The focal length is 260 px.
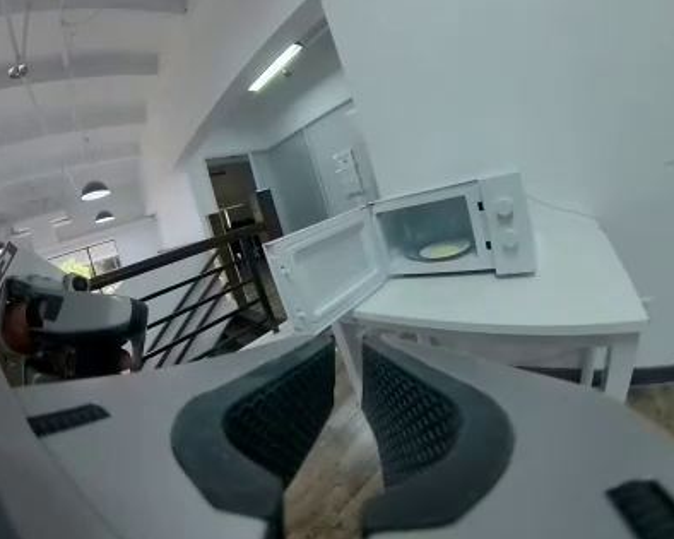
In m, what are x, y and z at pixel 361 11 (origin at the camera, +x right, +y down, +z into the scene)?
(0.111, -1.200, 0.838)

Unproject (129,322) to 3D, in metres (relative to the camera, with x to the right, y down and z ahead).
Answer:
(-0.141, 0.043, 0.155)

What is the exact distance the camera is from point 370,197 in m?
3.768

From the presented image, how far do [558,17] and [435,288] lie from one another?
1005 millimetres

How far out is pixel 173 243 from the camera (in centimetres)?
513.5

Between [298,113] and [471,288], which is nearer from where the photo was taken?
[471,288]

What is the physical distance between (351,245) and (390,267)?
0.184 metres

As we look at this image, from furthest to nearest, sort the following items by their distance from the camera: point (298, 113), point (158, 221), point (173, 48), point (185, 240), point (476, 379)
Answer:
point (158, 221), point (185, 240), point (298, 113), point (173, 48), point (476, 379)

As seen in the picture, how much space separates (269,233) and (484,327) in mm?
1988

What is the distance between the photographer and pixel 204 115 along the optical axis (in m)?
2.156

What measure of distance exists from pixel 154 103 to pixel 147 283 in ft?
10.102

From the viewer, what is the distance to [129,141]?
14.893ft

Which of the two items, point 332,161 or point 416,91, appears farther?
point 332,161

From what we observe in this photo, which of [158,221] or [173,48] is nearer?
[173,48]

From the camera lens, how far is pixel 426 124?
3.021 ft

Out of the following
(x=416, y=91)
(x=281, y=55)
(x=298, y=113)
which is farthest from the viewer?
(x=298, y=113)

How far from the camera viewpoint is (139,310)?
0.536ft

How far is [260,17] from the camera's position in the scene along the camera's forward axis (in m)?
1.183

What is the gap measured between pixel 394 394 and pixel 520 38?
1.116m

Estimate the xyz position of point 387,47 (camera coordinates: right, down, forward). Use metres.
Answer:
(0.222, -0.964, 0.859)

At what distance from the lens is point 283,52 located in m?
1.423

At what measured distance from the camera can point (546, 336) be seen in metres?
0.415

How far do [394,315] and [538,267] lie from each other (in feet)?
1.289
